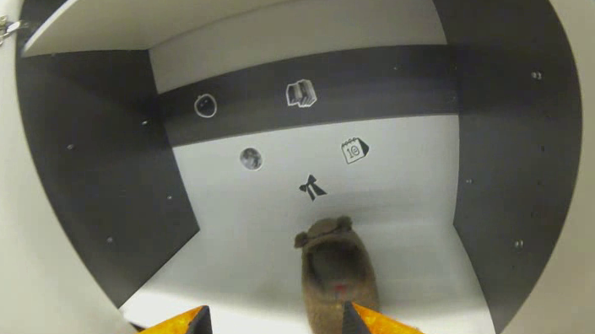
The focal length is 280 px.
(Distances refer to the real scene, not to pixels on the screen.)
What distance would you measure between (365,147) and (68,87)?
456 millimetres

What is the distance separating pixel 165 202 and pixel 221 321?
0.27 meters

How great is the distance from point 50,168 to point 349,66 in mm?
439

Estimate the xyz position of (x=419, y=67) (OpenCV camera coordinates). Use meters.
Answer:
(0.180, -0.171, 0.342)

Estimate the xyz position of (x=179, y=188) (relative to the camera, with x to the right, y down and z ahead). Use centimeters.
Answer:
(-22.8, 4.3, 48.4)

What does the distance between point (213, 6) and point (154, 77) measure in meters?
0.20

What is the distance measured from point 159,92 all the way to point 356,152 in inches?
14.51

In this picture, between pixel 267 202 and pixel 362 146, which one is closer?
pixel 362 146

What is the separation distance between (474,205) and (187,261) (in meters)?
0.46

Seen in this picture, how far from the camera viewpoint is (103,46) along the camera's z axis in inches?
12.01

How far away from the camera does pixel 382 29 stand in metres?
0.34

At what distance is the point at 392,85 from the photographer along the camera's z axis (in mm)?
363

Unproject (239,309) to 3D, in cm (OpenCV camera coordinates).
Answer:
(-7.1, 20.1, 28.5)

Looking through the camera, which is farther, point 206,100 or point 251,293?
point 206,100

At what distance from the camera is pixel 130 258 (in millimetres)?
333

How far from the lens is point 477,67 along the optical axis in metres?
0.23

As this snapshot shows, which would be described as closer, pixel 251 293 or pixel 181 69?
pixel 251 293

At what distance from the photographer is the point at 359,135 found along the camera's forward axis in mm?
400

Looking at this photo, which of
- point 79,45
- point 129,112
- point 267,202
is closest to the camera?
point 79,45

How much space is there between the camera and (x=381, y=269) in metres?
0.33

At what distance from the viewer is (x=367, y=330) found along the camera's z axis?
9.9 cm

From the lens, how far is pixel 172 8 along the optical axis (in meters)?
0.28

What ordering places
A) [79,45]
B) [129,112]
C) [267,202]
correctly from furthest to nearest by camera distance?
[267,202] → [129,112] → [79,45]
